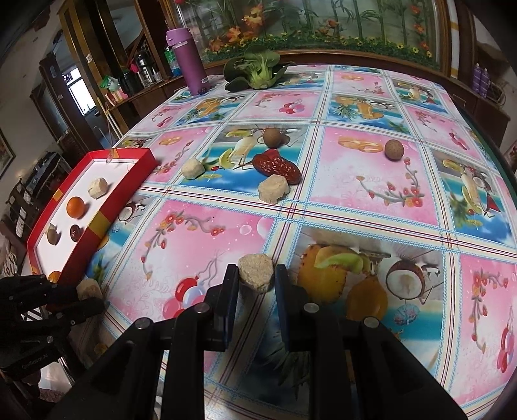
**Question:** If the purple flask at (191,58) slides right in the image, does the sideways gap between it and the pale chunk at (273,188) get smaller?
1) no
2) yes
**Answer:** 2) yes

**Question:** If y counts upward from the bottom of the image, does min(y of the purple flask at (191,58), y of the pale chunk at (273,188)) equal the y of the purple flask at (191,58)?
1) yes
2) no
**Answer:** 2) no

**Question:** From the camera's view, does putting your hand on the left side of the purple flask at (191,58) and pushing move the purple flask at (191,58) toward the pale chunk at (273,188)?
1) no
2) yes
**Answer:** 2) yes

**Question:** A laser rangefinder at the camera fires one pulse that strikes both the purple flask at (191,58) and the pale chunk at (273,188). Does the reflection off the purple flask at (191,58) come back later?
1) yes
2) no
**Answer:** 1) yes

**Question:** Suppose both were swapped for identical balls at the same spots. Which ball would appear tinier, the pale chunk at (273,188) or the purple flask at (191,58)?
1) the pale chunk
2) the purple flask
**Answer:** 2) the purple flask

